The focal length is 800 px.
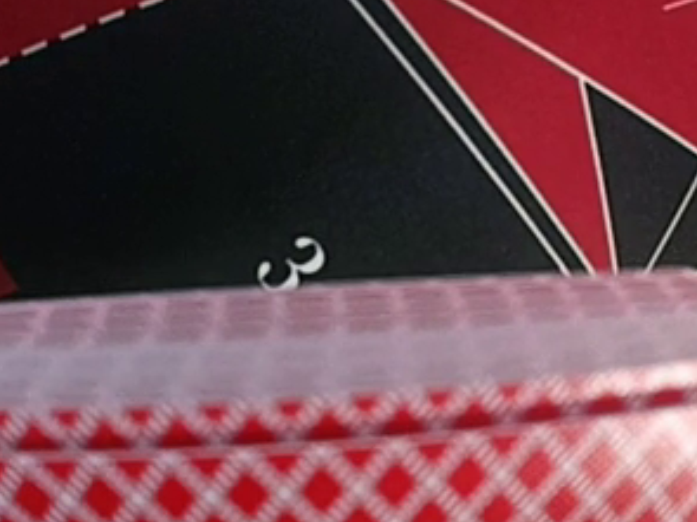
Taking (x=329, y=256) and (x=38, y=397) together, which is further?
(x=329, y=256)

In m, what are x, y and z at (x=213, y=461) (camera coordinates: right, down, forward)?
(-0.007, 0.010, 0.039)

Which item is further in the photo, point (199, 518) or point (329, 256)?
point (329, 256)

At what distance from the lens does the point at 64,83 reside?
5.38 inches

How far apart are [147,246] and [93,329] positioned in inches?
4.24

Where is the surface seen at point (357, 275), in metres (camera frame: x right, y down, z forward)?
(0.002, 0.003, 0.166)

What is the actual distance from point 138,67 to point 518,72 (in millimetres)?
76

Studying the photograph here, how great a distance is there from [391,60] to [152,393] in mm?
121

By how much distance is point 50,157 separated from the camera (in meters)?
0.141

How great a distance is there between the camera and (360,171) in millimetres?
158

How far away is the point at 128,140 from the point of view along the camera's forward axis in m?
0.144

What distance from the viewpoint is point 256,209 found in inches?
6.10

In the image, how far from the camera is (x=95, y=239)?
14.9cm

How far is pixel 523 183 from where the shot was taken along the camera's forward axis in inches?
6.61

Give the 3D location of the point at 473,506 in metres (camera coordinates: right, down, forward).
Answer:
(0.007, 0.013, 0.041)

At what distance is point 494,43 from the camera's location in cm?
15.5

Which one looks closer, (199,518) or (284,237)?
(199,518)

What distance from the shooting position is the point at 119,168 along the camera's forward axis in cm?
14.5

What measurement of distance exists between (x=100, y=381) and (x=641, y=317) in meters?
0.032

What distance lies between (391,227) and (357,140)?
20 mm
